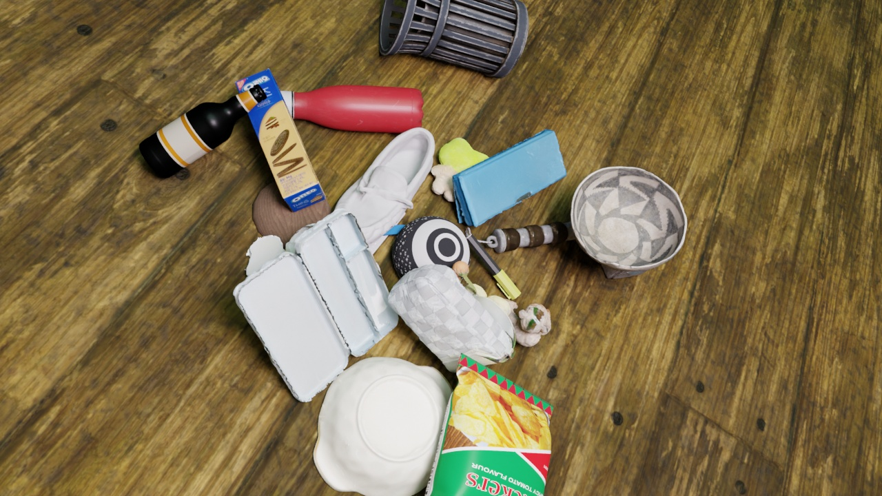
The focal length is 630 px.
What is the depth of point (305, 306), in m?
0.797
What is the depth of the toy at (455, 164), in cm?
105.1
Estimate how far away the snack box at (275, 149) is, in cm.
90.8
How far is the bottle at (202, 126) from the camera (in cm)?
87.5
